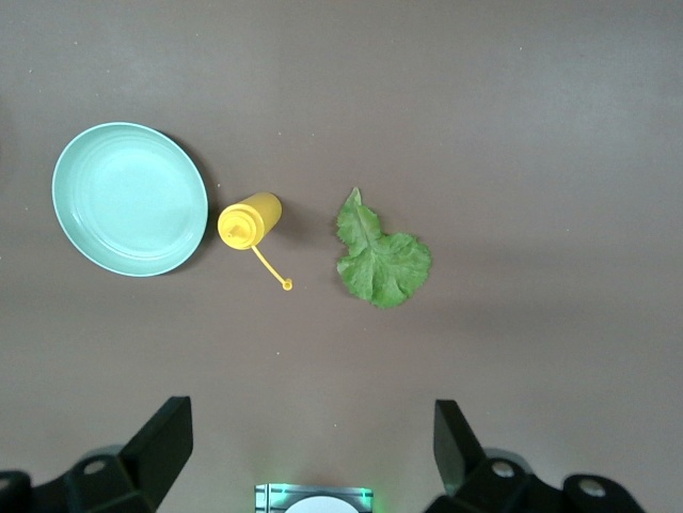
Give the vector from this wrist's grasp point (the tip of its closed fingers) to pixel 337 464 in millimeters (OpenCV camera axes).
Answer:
(0, 275, 504)

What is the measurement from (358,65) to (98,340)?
53.3 centimetres

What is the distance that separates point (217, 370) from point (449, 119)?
485mm

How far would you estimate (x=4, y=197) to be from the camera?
551 mm

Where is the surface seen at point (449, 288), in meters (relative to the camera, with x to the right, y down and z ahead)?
(0.150, 0.042, 0.586)

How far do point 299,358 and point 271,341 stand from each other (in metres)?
0.049

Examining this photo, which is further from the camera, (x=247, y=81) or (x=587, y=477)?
(x=247, y=81)

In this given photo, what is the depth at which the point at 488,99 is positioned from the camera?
1.701 ft

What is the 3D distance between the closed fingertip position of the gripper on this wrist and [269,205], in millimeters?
352

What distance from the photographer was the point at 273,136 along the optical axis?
53.0 cm

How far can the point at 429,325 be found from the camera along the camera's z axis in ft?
1.973

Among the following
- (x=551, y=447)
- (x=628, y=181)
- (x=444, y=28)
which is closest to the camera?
(x=444, y=28)

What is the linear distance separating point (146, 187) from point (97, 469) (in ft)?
1.653

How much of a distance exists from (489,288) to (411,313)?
0.381 feet

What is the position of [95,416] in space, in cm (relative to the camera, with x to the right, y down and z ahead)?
(-39.0, 24.7, 64.1)

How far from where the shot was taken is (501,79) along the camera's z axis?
0.512 m

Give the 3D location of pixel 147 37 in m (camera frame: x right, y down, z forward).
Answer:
(-0.239, -0.269, 0.499)

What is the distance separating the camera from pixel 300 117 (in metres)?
0.524

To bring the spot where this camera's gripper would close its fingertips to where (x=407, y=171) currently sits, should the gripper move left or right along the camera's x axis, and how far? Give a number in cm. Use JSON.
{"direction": "right", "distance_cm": 9.4}

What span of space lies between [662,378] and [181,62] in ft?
2.680

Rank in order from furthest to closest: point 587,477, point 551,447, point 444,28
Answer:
point 551,447 → point 444,28 → point 587,477

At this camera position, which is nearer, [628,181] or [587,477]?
[587,477]

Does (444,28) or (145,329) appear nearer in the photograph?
(444,28)

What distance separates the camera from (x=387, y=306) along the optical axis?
0.581 meters

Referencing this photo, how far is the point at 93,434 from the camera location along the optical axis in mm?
650

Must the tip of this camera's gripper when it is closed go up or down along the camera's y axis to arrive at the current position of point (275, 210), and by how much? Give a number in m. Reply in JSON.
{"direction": "up", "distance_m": 0.120}

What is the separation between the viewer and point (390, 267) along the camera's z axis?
0.568 m
